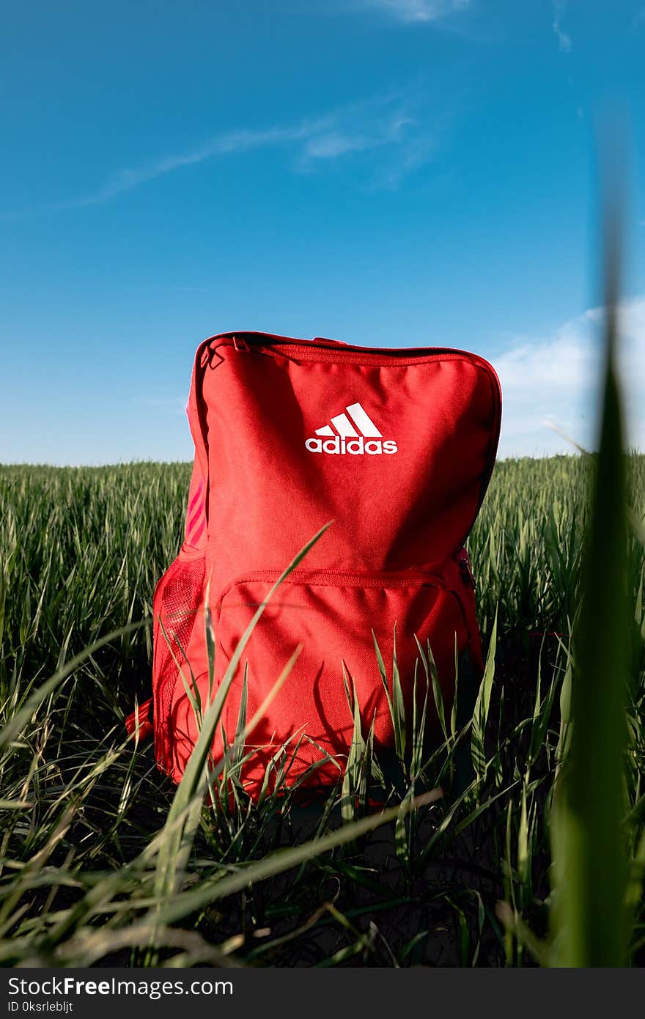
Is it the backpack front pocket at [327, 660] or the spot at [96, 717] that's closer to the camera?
backpack front pocket at [327, 660]
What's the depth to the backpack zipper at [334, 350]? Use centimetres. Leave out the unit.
76.7
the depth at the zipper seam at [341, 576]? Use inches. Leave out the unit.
27.4
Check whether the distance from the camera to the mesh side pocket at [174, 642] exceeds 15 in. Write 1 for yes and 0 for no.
1
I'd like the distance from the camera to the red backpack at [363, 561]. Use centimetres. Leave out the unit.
70.2
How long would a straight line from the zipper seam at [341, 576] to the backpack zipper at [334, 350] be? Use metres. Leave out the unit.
0.232
